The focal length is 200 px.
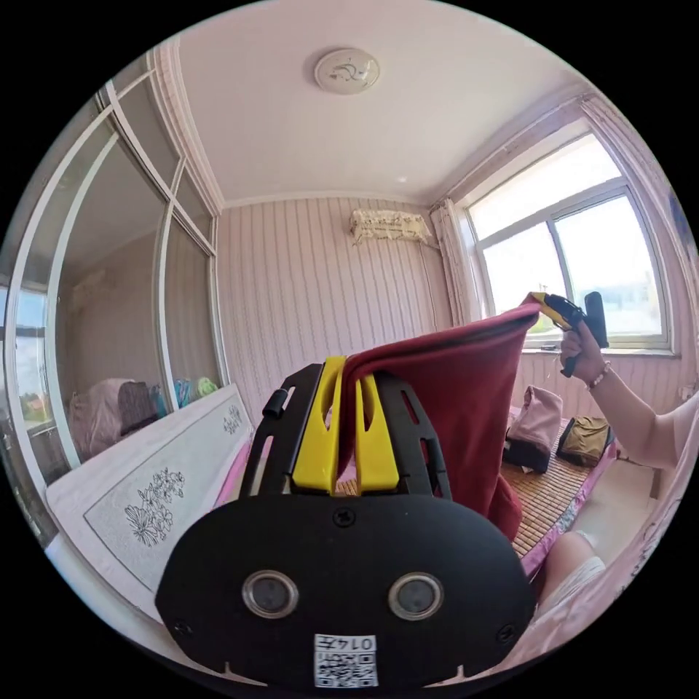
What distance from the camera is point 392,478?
0.06 m

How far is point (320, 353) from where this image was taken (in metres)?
2.06

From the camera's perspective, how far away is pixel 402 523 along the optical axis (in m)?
0.04

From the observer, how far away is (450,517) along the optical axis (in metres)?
0.04

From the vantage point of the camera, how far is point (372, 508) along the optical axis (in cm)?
4.8

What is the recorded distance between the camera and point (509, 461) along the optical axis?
0.81m

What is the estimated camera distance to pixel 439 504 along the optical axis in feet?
0.16
